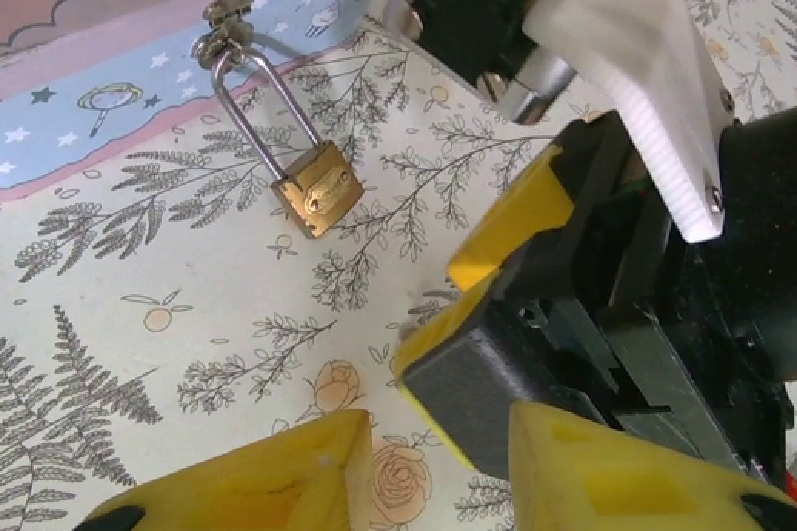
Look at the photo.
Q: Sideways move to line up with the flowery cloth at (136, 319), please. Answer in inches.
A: From here, 3.9 inches to the left.
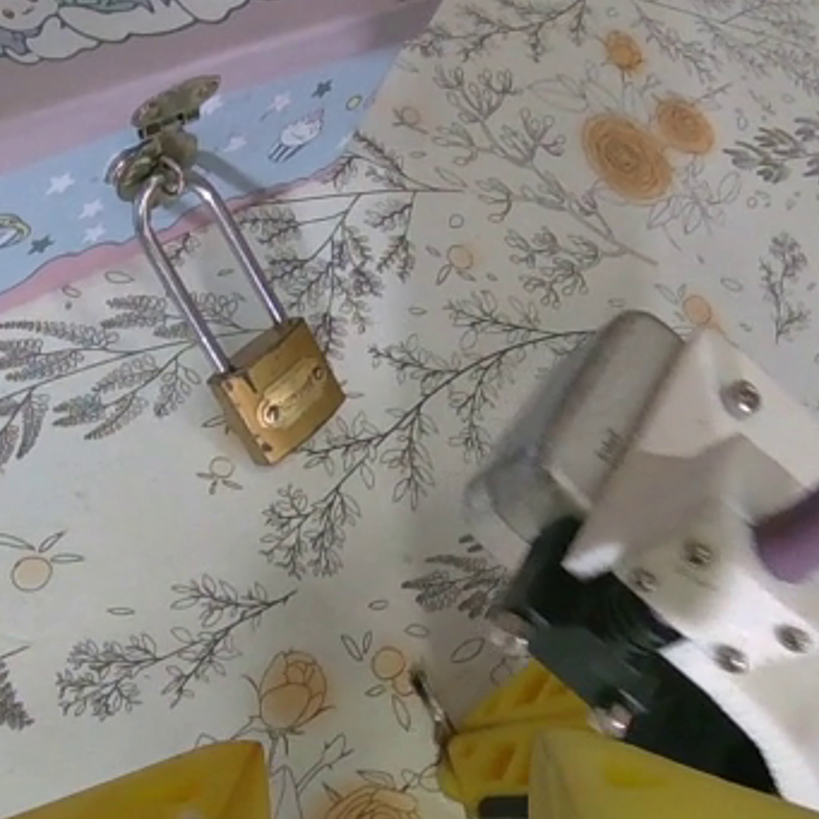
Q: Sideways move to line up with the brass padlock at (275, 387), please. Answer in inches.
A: From here, 1.1 inches to the left.
